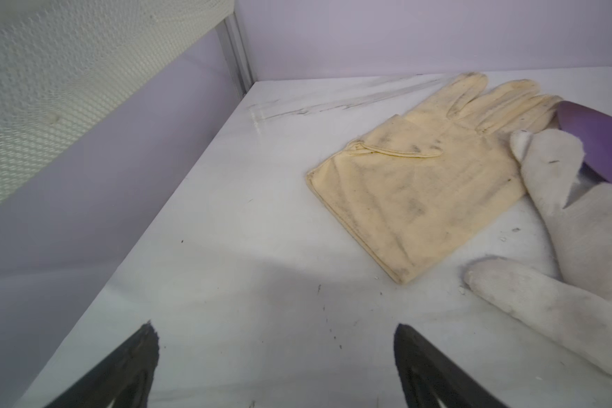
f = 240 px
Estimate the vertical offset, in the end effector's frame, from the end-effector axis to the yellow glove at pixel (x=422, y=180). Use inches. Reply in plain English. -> From the hand camera's perspective, the yellow glove at pixel (x=422, y=180) is offset from the gripper centerline by 0.4 inches up.
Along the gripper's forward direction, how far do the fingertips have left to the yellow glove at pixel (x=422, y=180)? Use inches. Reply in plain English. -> Along the tool axis, the yellow glove at pixel (x=422, y=180) sits beyond the tool tip by 5.5 inches.
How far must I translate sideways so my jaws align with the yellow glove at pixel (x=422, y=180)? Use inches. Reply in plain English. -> Laterally, the yellow glove at pixel (x=422, y=180) lies away from the gripper tips by 5.3 inches to the right.
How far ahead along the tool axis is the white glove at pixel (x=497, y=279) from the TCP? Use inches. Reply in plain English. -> The forward offset of the white glove at pixel (x=497, y=279) from the gripper's fingertips along the gripper's axis is 2.0 inches.
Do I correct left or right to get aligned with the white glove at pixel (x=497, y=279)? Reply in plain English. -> In this image, the white glove at pixel (x=497, y=279) sits on the gripper's right.
